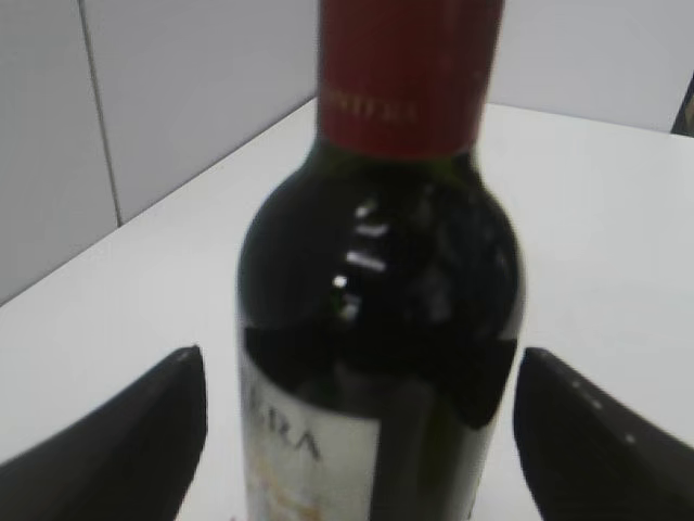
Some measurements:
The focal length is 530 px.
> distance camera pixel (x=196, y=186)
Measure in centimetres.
Maybe 45 cm.
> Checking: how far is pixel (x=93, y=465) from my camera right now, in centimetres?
It's 7 cm away.
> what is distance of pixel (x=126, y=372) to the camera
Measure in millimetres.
Around 274 mm.
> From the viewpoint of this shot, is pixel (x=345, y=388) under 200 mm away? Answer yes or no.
yes
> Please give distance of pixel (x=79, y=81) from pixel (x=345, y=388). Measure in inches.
About 13 in.
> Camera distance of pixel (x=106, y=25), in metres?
The depth is 0.34 m.
